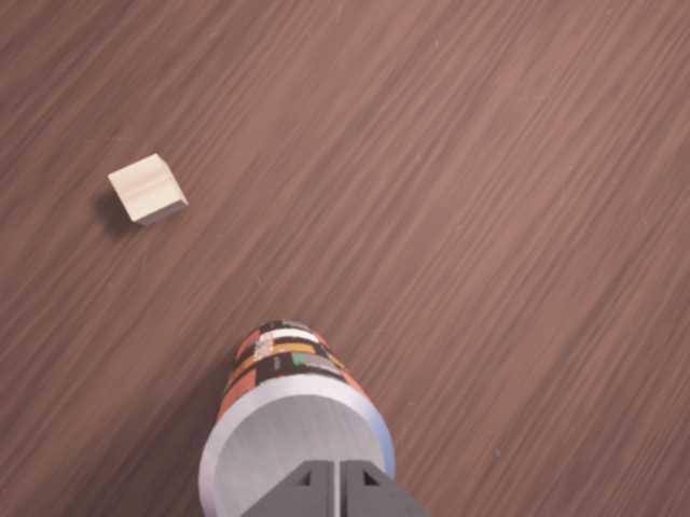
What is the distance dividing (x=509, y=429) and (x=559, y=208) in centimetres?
14.0

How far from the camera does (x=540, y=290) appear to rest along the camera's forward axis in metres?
0.277

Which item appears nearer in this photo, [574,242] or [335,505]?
[335,505]

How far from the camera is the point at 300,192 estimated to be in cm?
25.2

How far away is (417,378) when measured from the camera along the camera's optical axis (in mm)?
263

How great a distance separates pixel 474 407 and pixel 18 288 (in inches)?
10.16

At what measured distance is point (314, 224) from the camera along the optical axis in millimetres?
253

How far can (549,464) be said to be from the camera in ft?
0.908

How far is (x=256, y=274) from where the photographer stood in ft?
0.811

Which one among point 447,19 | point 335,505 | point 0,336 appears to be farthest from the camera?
point 447,19

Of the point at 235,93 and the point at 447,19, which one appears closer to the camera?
the point at 235,93

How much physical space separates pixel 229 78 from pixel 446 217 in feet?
0.482

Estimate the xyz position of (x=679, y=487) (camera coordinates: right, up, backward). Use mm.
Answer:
(219, -150, -293)

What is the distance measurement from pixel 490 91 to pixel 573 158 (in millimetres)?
69

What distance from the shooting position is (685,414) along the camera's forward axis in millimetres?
294

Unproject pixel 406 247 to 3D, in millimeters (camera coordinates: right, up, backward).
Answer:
(36, 7, -263)

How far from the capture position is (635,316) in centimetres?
28.9
